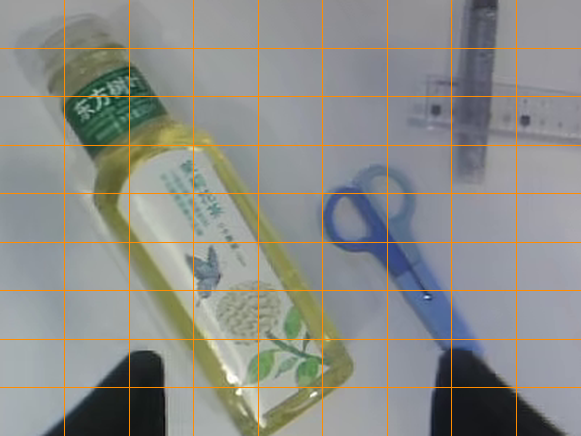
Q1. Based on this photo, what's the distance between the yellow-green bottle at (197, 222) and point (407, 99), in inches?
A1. Straight line: 5.9 inches.

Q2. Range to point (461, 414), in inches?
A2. Somewhere near 4.0 inches.

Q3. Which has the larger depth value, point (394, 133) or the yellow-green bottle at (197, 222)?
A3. Point (394, 133), by depth.

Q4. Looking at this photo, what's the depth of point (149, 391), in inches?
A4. Looks like 4.1 inches.

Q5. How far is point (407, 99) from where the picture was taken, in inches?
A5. 15.2 inches.

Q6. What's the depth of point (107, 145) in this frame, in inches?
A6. 12.3 inches from the camera.

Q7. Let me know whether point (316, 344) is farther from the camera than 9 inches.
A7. yes

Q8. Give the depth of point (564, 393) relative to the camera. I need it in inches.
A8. The depth is 15.0 inches.

